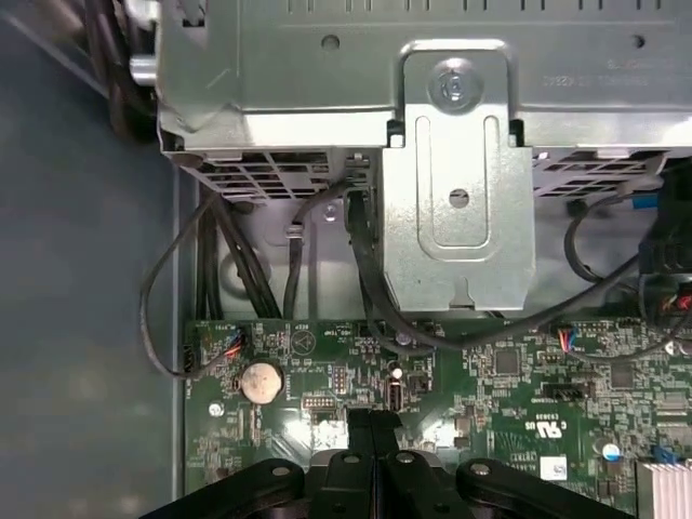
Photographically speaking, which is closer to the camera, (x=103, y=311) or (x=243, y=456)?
(x=103, y=311)

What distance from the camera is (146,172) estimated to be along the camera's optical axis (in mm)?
182

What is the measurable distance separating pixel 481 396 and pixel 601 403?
0.061m

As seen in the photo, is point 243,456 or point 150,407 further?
point 243,456

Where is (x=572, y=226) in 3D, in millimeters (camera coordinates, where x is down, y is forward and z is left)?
(-18, 207, -111)

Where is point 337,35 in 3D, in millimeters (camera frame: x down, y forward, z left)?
(-73, 135, 2)

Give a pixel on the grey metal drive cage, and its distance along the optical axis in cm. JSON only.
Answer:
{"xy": [460, 195], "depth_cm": 13.7}

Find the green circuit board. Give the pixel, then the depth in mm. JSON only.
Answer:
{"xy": [508, 378], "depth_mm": 215}

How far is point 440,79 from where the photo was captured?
0.135 m

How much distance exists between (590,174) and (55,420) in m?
0.212

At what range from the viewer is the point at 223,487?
0.098 meters

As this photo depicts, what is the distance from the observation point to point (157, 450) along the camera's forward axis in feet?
0.625

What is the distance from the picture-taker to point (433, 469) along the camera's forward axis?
10.7 cm

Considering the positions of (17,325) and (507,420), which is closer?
(17,325)

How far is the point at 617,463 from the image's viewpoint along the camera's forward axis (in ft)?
0.690

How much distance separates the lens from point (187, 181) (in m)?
0.218

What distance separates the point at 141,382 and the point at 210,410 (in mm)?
47

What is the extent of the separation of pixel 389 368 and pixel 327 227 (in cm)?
8.0

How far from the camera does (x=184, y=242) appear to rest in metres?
0.221
